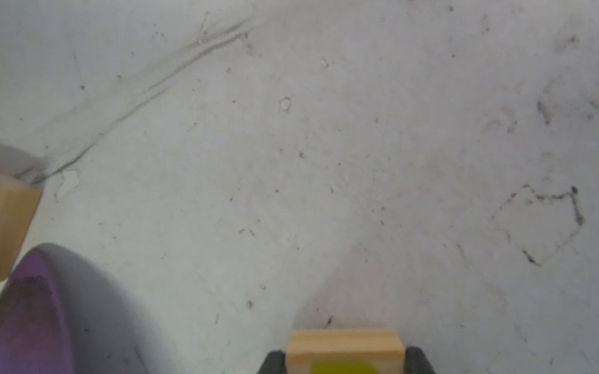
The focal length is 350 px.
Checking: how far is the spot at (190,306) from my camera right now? Approximately 11.4 cm.
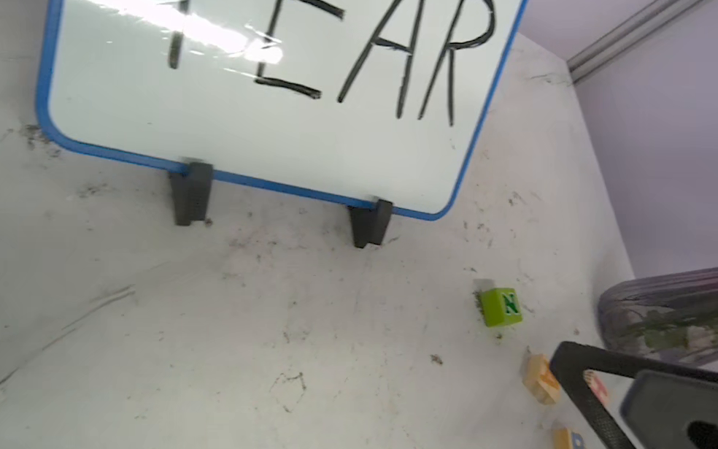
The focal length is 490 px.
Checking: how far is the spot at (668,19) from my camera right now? Approximately 74.4 cm.
